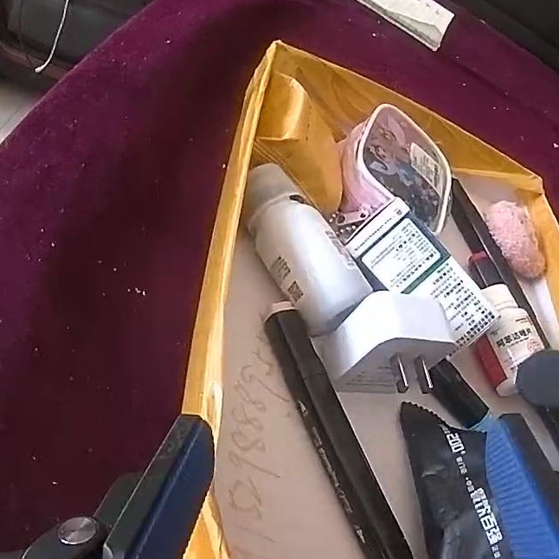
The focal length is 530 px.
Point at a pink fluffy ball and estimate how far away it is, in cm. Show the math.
Position in the image: (517, 234)
Opposite edges: (499, 201), (538, 280)
Span in the image = √((538 - 499)² + (280 - 201)²) = 88 px
Physical span ≈ 5.9 cm
Distance = focal length × physical span / span in the image = 530 × 5.9 / 88 = 35.5 cm
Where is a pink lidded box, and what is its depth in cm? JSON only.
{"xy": [395, 165], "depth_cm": 28.9}
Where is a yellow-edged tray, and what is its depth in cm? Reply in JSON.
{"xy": [218, 312], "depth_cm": 16.5}
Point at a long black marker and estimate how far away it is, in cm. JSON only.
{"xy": [343, 468], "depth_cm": 19.3}
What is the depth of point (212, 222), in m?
0.24
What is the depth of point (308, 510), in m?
0.18
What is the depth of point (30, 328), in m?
0.16
